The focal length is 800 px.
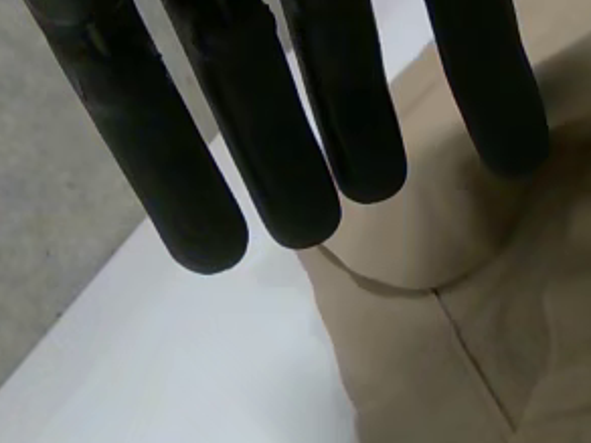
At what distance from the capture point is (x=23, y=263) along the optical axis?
1.846 ft

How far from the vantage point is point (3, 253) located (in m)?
0.558

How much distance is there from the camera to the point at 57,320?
571 mm

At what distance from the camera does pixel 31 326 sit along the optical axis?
0.565 meters

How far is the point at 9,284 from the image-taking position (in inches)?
22.01

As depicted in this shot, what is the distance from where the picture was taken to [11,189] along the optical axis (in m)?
0.558

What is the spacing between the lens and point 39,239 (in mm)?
566

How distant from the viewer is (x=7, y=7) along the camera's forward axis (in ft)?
1.817

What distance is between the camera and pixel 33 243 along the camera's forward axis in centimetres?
56.4
